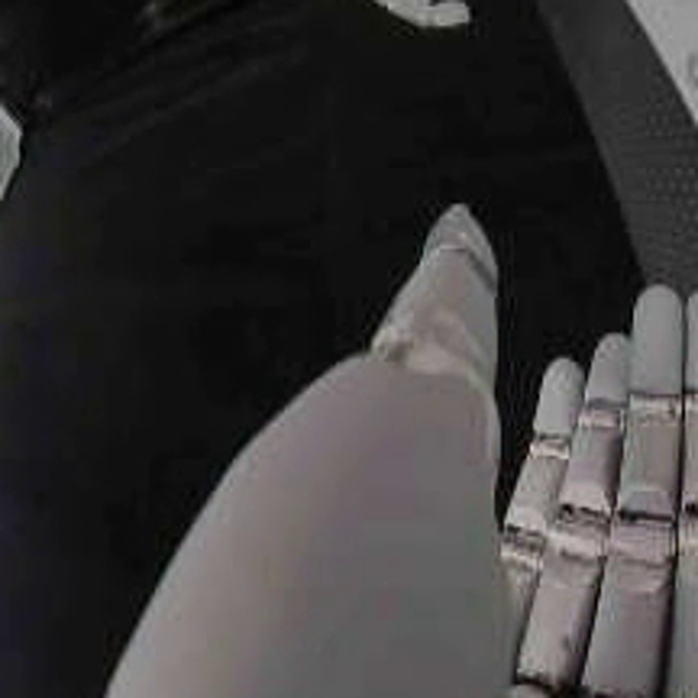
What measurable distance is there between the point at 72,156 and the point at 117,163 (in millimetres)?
276

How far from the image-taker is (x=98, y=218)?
114.8cm

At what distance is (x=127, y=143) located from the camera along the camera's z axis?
1.247m

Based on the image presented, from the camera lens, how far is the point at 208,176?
3.498 ft

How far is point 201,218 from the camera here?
100.7 cm

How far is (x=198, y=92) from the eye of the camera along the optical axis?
4.062ft

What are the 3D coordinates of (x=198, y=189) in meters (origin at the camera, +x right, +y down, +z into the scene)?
(-0.372, -0.318, 1.056)

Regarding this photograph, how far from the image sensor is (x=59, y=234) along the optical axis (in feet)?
3.864

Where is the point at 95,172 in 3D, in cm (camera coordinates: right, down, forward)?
(-78.3, -44.5, 124.0)

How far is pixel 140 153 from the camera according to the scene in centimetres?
120.7

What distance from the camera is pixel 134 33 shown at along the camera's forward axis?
1414 millimetres

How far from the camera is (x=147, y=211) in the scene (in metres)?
1.092

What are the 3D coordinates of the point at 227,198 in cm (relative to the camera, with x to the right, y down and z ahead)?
(-28.2, -27.9, 100.4)

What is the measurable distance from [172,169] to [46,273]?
0.433 m
